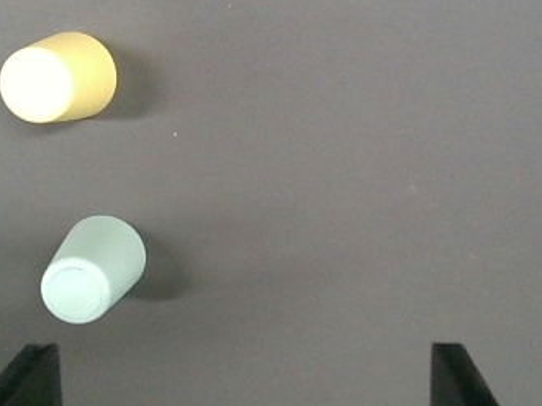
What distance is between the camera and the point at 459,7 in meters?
0.53

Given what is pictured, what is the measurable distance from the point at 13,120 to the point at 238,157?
0.20 meters

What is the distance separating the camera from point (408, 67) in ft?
1.77

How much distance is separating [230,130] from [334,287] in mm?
177

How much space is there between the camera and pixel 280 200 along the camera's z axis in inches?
22.71

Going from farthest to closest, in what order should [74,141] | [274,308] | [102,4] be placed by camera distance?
[274,308] > [74,141] > [102,4]

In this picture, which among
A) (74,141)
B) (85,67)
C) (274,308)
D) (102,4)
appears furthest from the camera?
(274,308)

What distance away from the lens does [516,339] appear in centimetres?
61.3

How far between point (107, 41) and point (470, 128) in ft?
1.07

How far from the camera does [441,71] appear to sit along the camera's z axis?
21.32 inches

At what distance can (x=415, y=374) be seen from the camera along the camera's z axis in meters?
0.62

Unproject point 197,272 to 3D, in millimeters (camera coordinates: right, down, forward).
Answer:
(-68, 63, 598)

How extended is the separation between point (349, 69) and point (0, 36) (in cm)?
30.4

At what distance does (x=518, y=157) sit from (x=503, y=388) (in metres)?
0.23

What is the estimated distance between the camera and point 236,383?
63.0cm

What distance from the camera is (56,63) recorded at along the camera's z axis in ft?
1.51

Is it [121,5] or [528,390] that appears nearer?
[121,5]

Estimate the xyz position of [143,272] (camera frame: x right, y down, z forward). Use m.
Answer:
(-0.119, 0.064, 0.599)

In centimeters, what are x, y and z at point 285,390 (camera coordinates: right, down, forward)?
(1.4, 18.0, 63.2)

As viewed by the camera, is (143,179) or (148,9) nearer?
(148,9)

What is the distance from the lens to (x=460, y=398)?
0.414 feet

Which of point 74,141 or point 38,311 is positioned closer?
point 74,141

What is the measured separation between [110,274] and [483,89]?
0.35 m
